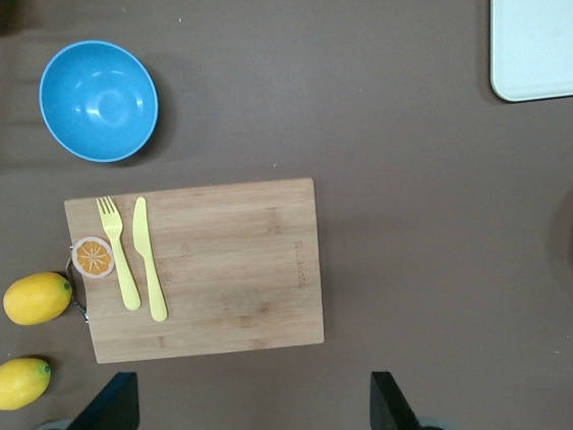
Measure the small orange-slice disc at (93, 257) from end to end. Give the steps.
Physical size ≈ 5.6 cm
Edge pixels: (93, 236), (93, 277)
Apparent size = 277 - 236 = 41 px
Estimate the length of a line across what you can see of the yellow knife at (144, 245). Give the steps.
Physical size ≈ 16.7 cm
Edge pixels: (136, 203), (159, 321)
Apparent size = √((159 - 136)² + (321 - 203)²) = 120 px
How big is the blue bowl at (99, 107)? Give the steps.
Physical size ≈ 13.7 cm
Edge pixels: (98, 41), (98, 161)
Apparent size = 161 - 41 = 120 px
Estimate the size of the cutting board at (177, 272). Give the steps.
Physical size ≈ 32.3 cm
Edge pixels: (83, 281), (318, 260)
Apparent size = √((318 - 83)² + (281 - 260)²) = 236 px
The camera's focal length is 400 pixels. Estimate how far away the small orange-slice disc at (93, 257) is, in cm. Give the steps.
Distance from the camera = focal length × physical size / apparent size = 400 × 5.6 / 41 = 54.6 cm
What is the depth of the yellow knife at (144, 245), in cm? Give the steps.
Distance from the camera = focal length × physical size / apparent size = 400 × 16.7 / 120 = 55.7 cm
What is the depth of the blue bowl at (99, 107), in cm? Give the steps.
Distance from the camera = focal length × physical size / apparent size = 400 × 13.7 / 120 = 45.7 cm
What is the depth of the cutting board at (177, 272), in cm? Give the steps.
Distance from the camera = focal length × physical size / apparent size = 400 × 32.3 / 236 = 54.7 cm
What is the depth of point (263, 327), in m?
0.56
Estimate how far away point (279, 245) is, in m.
0.54
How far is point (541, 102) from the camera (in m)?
0.53
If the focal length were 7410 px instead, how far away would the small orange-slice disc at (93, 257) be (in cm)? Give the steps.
Distance from the camera = focal length × physical size / apparent size = 7410 × 5.6 / 41 = 1012.1 cm
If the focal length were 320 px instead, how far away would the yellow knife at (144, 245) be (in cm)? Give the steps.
Distance from the camera = focal length × physical size / apparent size = 320 × 16.7 / 120 = 44.5 cm
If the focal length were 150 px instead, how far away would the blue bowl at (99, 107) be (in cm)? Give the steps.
Distance from the camera = focal length × physical size / apparent size = 150 × 13.7 / 120 = 17.1 cm
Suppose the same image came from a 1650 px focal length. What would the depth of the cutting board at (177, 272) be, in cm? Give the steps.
Distance from the camera = focal length × physical size / apparent size = 1650 × 32.3 / 236 = 225.8 cm
